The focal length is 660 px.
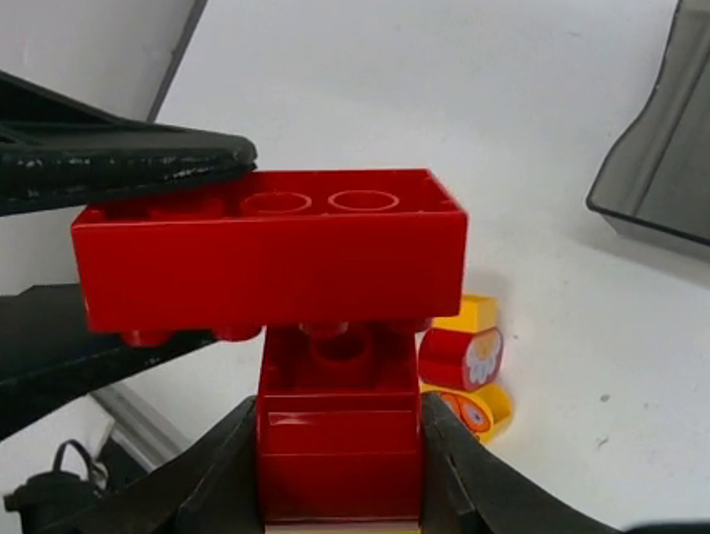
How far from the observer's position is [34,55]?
680 mm

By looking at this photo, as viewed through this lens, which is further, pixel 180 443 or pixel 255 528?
pixel 180 443

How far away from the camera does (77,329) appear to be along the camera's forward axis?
128 mm

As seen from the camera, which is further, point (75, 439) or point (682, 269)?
point (75, 439)

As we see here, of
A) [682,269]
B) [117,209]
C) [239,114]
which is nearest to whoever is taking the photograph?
[117,209]

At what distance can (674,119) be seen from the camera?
41.7 cm

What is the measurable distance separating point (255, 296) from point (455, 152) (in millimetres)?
407

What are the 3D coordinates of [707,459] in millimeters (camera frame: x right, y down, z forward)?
(202, 110, 363)

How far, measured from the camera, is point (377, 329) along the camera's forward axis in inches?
5.57

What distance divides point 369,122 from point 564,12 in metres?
0.167

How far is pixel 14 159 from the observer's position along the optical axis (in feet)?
0.349

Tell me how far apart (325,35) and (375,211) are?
1.725 ft

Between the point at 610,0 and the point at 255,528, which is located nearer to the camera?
the point at 255,528

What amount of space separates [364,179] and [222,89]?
566 millimetres

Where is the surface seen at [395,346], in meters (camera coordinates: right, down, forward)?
(0.009, 0.017, 0.137)

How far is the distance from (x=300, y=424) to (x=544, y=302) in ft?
1.118

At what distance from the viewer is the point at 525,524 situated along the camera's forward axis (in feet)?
0.241

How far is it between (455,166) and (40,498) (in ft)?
1.287

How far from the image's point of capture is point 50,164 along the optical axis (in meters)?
0.109

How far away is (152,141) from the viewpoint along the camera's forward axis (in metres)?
0.124

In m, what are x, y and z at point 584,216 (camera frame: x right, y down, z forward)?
(0.152, -0.033, 0.436)

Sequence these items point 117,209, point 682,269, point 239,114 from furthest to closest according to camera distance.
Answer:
1. point 239,114
2. point 682,269
3. point 117,209

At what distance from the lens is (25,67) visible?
0.678 m
